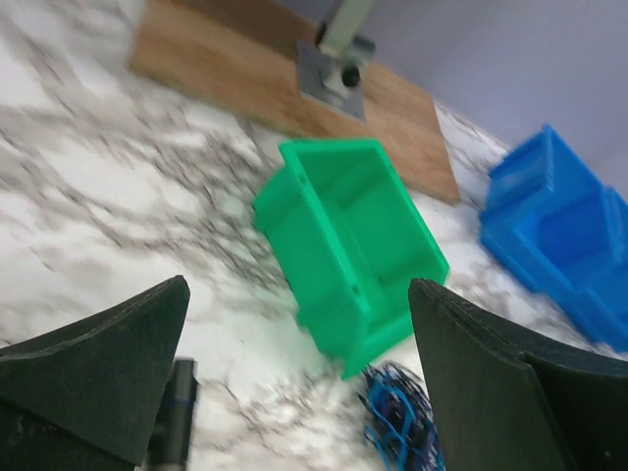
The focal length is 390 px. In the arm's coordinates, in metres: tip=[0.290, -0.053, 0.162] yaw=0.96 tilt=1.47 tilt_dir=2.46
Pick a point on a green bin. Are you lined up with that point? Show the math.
Green bin: pixel (339, 218)
Going straight down, the gripper lands at: (193, 362)
Offset right in the image ≈ 0.128 m
Offset up in the image ≈ 0.168 m
Image right, in the arm's axes = (cos(yaw), sin(yaw)) = (cos(0.96), sin(0.96)) = (0.574, 0.819)
Image up, in the arm's axes = (-sin(yaw), cos(yaw)) = (-0.819, 0.574)
Move = offset right * image right + offset up * image up = 0.128 * (0.574, 0.819) + 0.168 * (-0.819, 0.574) = (-0.064, 0.201) m
Target = tip + move = (0.290, -0.053) + (-0.064, 0.201) = (0.226, 0.148) m
Distance to move = sqrt((-0.064)^2 + 0.201^2) = 0.211 m
Lined up (within 0.02 m)? 0.211 >= 0.02, so no
